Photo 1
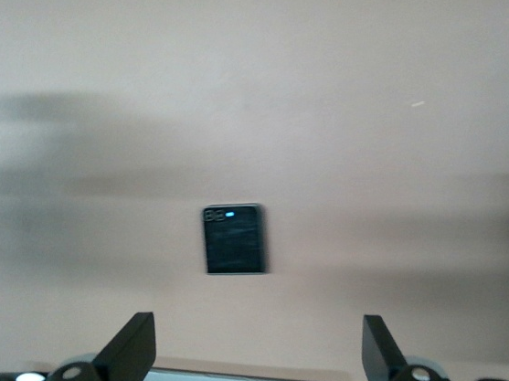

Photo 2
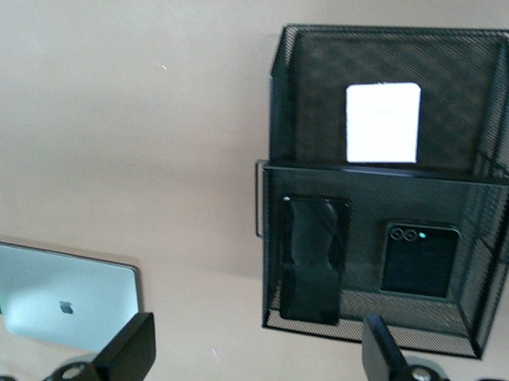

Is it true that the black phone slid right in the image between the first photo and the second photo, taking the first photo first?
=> yes
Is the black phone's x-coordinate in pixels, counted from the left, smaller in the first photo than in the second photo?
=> yes
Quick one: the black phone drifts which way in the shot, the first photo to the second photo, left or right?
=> right
